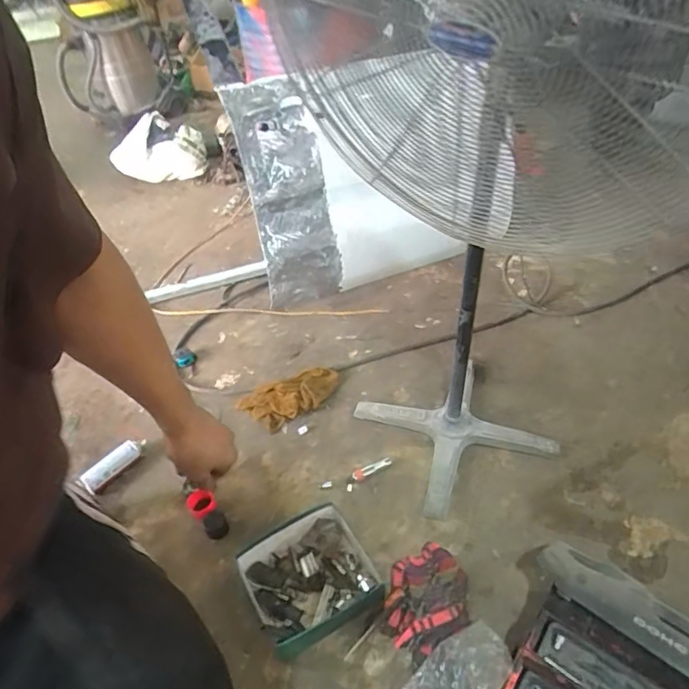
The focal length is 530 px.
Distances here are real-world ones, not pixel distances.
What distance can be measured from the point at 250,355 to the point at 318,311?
325 mm

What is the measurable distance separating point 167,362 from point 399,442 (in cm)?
110.7

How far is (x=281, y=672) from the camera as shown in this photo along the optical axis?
3.763 ft

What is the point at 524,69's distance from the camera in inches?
29.68

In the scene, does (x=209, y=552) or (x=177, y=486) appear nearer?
(x=209, y=552)

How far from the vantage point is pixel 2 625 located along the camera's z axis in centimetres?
44.4

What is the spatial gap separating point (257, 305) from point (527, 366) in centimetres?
105.4

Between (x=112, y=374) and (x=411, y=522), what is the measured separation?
1.009m

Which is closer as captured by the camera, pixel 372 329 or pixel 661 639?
pixel 661 639

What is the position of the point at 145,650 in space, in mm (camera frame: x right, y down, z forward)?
(-175, 269, 469)

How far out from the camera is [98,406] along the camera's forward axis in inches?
71.36

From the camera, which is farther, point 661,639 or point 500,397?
point 500,397

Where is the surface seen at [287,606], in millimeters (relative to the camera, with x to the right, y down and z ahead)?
(-131, 603, 1230)

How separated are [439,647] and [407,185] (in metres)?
1.127

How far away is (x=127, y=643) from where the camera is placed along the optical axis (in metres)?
0.465

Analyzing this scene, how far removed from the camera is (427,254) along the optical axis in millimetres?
2036

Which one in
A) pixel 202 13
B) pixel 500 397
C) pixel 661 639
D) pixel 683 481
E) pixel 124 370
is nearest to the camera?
pixel 124 370

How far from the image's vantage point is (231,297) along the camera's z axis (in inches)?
86.56

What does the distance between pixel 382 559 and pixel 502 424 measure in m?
0.557

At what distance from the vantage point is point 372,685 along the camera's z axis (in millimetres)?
1118

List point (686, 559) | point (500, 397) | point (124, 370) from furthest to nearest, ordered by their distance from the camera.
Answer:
point (500, 397)
point (686, 559)
point (124, 370)

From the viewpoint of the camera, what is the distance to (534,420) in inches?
62.68

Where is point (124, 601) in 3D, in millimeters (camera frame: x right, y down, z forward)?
(-194, 226, 470)
